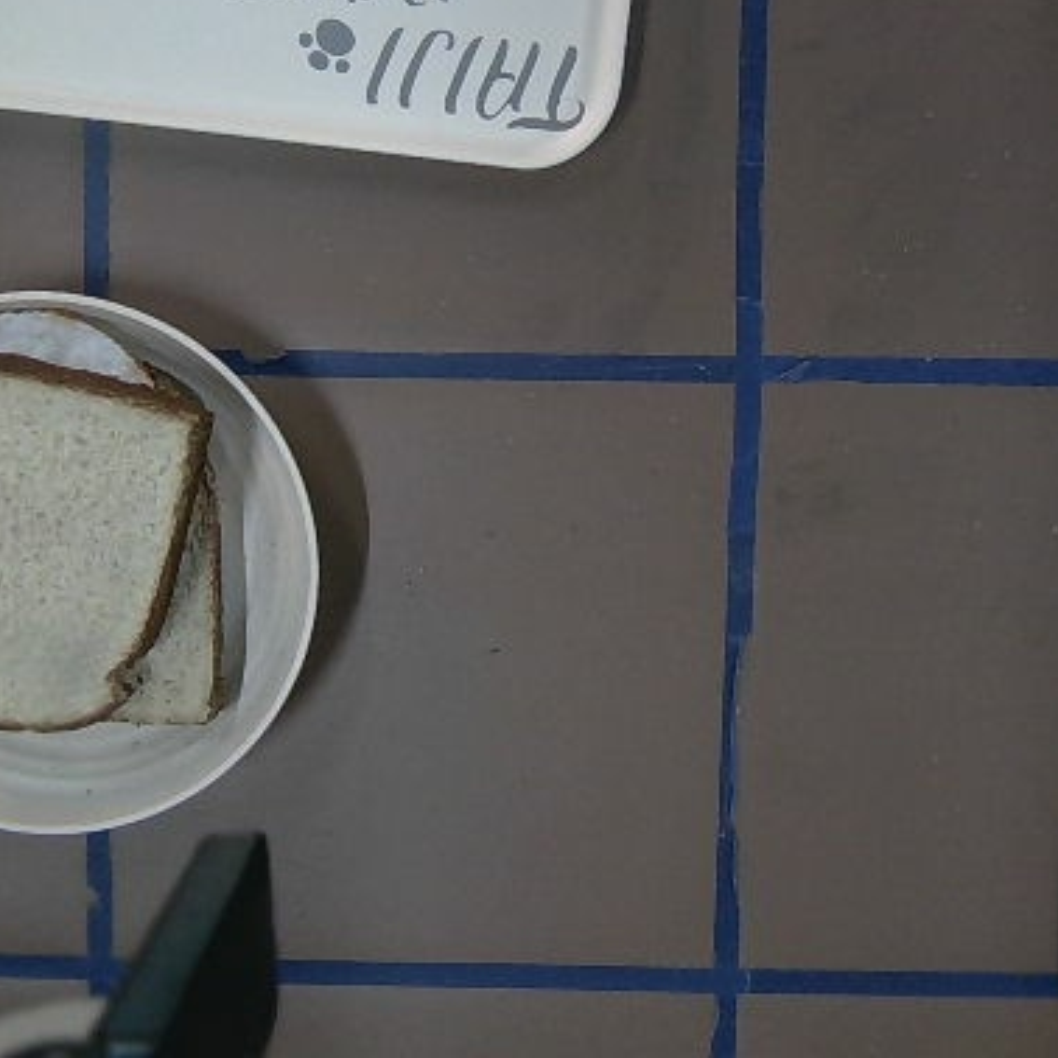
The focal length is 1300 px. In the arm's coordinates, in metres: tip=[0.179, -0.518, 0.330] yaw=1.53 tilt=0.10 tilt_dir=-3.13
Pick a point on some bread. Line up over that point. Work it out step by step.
Bread: pixel (37, 482)
Spot straight below the gripper: (602, 529)
Offset right in the image ~ -0.194 m
Offset up in the image ~ 0.025 m
Image right, in the arm's axes = (cos(yaw), sin(yaw)) = (cos(1.53), sin(1.53)) = (0.041, 0.999)
Image up, in the arm's axes = (-sin(yaw), cos(yaw)) = (-0.999, 0.041)
Move = offset right * image right + offset up * image up = -0.194 * (0.041, 0.999) + 0.025 * (-0.999, 0.041) = (-0.033, -0.193) m
Target = tip + move = (0.179, -0.518) + (-0.033, -0.193) = (0.146, -0.711) m
Length of the move = sqrt((-0.033)**2 + (-0.193)**2) = 0.196 m
Already lined up (within 0.02 m)? 0.196 >= 0.02, so no
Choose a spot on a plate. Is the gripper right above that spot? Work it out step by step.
Plate: pixel (104, 776)
Spot straight below the gripper: (602, 529)
Offset right in the image ~ -0.190 m
Offset up in the image ~ -0.090 m
Image right, in the arm's axes = (cos(yaw), sin(yaw)) = (cos(1.53), sin(1.53)) = (0.041, 0.999)
Image up, in the arm's axes = (-sin(yaw), cos(yaw)) = (-0.999, 0.041)
Move = offset right * image right + offset up * image up = -0.190 * (0.041, 0.999) + (-0.090) * (-0.999, 0.041) = (0.082, -0.194) m
Target = tip + move = (0.179, -0.518) + (0.082, -0.194) = (0.261, -0.712) m
Length of the move = sqrt(0.082**2 + (-0.194)**2) = 0.211 m
Lined up (within 0.02 m)? 0.211 >= 0.02, so no
